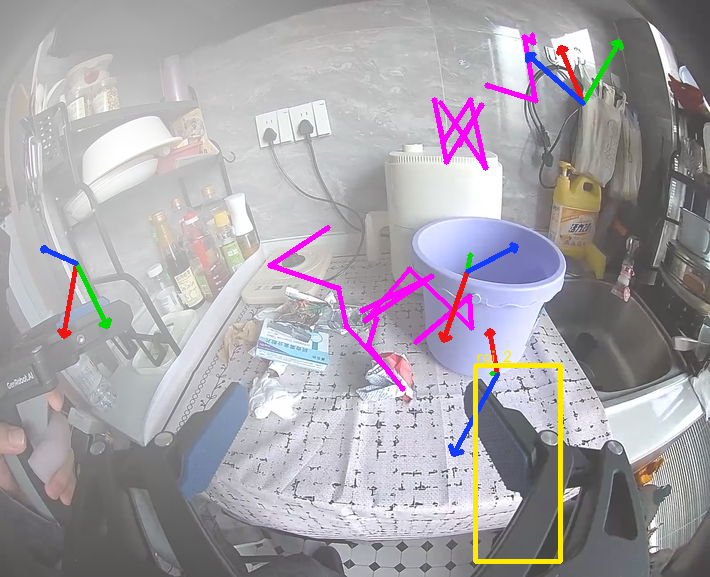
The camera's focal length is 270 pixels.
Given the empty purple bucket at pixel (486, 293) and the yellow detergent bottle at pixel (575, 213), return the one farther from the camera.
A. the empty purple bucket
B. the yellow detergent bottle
B. the yellow detergent bottle
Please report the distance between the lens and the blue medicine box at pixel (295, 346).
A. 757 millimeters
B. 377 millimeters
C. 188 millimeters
B. 377 millimeters
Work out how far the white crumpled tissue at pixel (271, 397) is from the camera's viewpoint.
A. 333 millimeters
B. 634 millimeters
A. 333 millimeters
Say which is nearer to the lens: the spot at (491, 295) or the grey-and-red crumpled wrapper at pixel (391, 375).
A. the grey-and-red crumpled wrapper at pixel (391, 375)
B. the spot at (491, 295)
B. the spot at (491, 295)
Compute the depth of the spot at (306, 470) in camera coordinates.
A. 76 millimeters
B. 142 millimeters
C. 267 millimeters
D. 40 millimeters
C. 267 millimeters
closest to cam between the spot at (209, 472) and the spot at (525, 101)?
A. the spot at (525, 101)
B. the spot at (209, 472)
B. the spot at (209, 472)
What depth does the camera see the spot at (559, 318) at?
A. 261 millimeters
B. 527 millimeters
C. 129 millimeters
B. 527 millimeters
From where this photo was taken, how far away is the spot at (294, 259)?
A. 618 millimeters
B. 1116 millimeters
A. 618 millimeters
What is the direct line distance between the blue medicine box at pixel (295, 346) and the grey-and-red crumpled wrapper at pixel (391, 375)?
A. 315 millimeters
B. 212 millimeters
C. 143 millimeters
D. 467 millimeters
C. 143 millimeters
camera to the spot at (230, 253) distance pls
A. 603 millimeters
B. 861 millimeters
A. 603 millimeters
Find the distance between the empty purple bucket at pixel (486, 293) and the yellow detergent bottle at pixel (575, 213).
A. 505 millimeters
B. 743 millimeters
A. 505 millimeters
